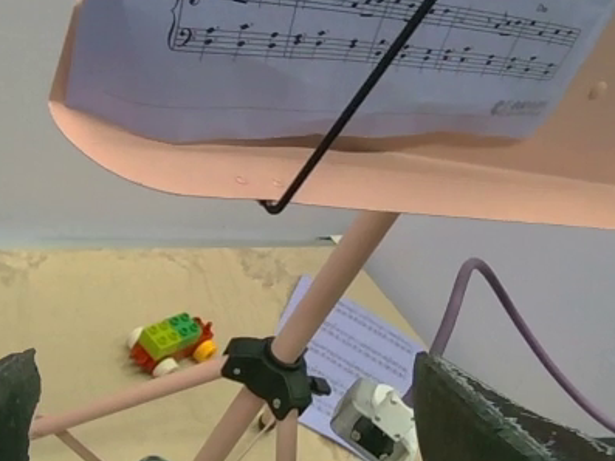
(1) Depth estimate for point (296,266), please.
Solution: 40.5 inches
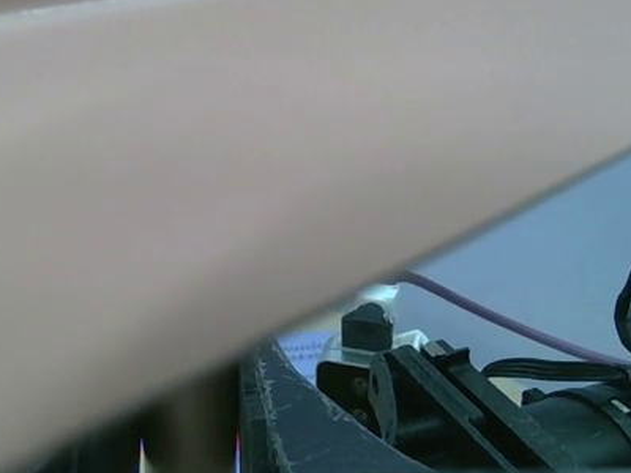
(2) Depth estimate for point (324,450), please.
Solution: 3.2 inches
